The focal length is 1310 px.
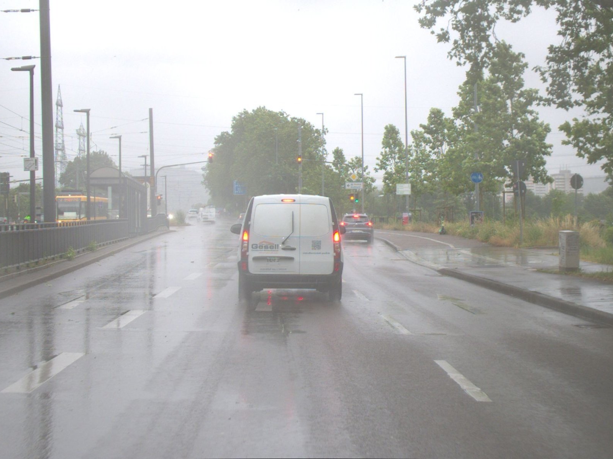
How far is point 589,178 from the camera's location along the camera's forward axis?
52.4m

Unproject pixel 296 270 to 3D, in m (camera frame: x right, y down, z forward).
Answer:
(-0.16, 0.64, 20.83)

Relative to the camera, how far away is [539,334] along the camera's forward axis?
54.3ft

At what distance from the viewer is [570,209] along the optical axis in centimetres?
5486

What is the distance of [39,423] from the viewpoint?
9.24 metres

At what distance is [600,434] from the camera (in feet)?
29.9

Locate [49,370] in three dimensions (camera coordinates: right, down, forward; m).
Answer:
(-2.36, 1.29, 12.04)

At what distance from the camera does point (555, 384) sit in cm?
1174

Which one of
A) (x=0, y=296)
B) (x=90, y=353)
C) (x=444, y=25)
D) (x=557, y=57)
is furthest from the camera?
(x=444, y=25)

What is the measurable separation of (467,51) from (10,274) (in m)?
12.8

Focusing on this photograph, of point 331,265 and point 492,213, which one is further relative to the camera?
point 492,213

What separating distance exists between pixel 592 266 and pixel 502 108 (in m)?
27.6

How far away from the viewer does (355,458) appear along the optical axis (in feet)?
26.3

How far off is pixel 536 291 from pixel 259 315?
558 centimetres

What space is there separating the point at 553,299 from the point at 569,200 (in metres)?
34.0

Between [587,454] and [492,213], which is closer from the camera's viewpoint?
[587,454]

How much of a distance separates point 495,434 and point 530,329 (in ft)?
26.9

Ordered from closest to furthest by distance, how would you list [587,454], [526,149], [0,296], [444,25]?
[587,454]
[0,296]
[444,25]
[526,149]

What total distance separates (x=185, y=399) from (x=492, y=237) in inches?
1754

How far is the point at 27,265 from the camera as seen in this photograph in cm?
2720

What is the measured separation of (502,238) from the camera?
50954 mm

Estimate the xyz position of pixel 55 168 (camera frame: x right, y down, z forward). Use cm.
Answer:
(-678, -165, 3547)
